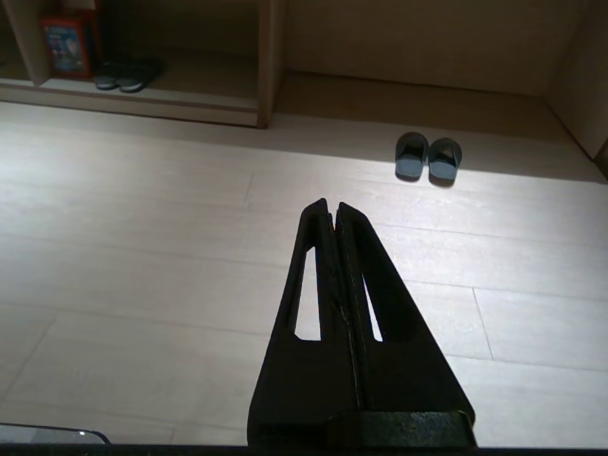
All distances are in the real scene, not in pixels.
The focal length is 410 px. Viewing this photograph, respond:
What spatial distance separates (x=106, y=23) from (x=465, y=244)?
1.629 metres

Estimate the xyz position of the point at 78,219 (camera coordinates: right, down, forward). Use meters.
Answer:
(-0.596, -0.023, 1.070)

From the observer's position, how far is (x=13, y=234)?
3.334ft

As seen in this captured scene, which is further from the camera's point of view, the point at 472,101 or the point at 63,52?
the point at 472,101

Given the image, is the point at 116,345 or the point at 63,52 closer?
the point at 116,345

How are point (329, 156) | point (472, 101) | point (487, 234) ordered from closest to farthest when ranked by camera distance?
point (487, 234) < point (329, 156) < point (472, 101)

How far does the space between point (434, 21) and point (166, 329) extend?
1570mm

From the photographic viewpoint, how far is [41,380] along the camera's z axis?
74.2cm

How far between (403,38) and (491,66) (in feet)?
1.320

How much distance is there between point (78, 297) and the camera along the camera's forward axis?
0.885 metres

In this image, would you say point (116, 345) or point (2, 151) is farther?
point (2, 151)

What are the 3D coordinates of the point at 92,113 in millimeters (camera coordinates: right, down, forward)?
(-768, -415, 1465)

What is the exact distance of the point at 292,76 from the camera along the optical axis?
5.947 feet

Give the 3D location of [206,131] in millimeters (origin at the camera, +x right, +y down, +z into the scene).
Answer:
(-341, -340, 1428)

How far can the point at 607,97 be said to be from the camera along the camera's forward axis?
140.5 cm

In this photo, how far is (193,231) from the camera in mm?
1067

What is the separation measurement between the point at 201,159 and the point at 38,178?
1.537ft

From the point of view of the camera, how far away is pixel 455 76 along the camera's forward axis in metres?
1.800

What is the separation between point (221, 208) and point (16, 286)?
1.680 feet

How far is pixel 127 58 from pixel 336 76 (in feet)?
2.881

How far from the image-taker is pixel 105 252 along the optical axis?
39.14 inches

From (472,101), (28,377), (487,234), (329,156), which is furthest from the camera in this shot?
(472,101)

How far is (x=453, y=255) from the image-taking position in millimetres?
1073
